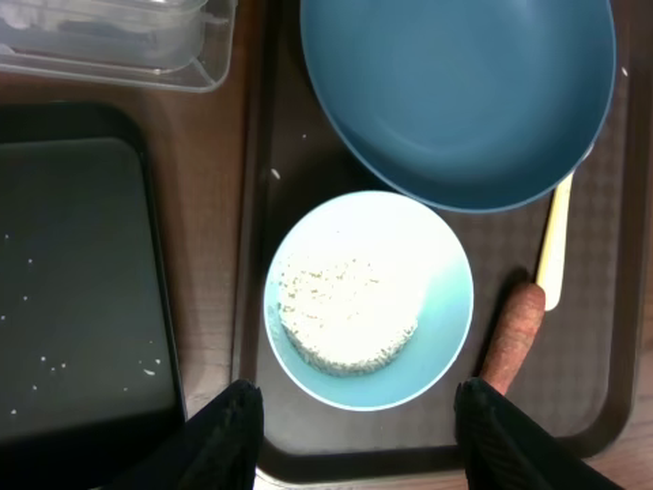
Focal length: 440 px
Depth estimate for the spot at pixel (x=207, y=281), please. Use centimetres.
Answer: 26.7 cm
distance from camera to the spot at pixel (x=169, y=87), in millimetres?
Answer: 258 mm
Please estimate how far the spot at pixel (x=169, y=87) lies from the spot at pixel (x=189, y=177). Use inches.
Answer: 2.0 in
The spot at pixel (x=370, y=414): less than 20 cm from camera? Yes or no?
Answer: No
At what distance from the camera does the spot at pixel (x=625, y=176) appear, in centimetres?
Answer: 32.8 cm
